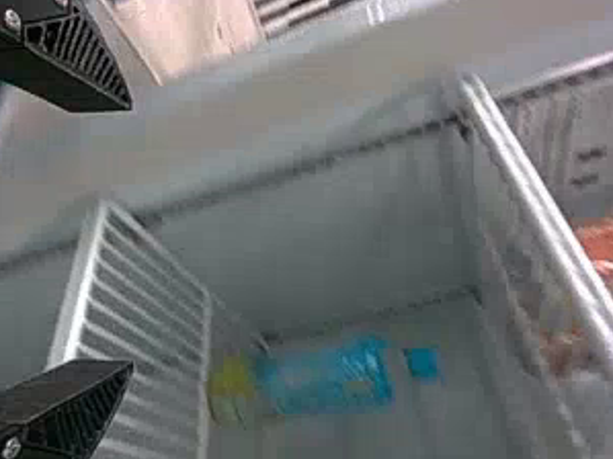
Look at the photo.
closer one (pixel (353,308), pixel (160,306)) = pixel (160,306)
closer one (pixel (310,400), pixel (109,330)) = pixel (109,330)
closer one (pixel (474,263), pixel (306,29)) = pixel (306,29)
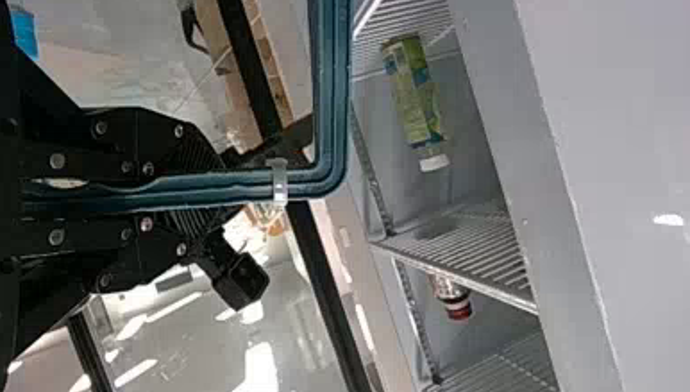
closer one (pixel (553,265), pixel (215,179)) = pixel (215,179)
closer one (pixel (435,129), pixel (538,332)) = pixel (435,129)
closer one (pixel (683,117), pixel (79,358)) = pixel (683,117)
